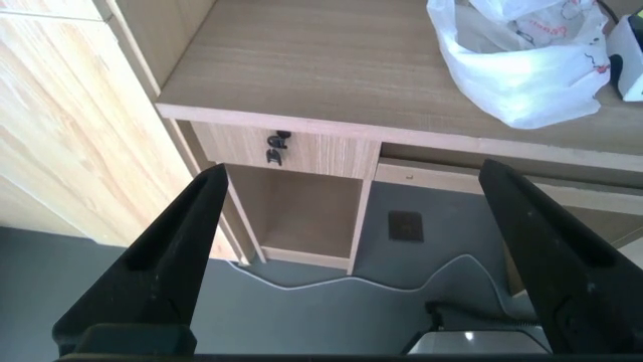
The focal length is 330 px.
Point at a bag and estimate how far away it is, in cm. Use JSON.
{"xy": [509, 71], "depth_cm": 37.7}
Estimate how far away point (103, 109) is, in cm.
48.3
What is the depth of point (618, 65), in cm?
47.9
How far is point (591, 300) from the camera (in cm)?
7.7
